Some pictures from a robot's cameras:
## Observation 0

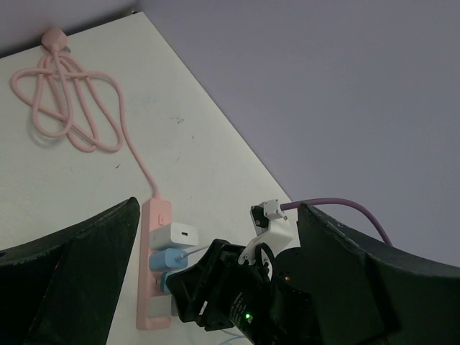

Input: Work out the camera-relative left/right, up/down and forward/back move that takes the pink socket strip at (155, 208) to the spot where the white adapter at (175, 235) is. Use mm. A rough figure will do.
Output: 45 mm to the right, 32 mm down, 61 mm back
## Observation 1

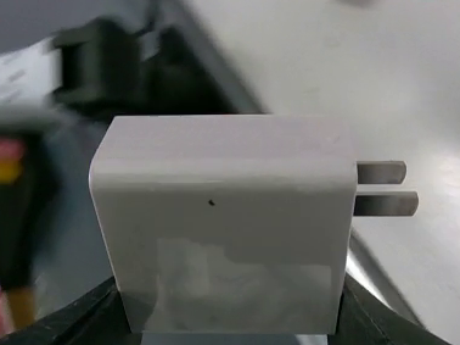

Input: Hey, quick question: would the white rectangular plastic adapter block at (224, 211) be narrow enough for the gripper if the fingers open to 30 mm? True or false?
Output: false
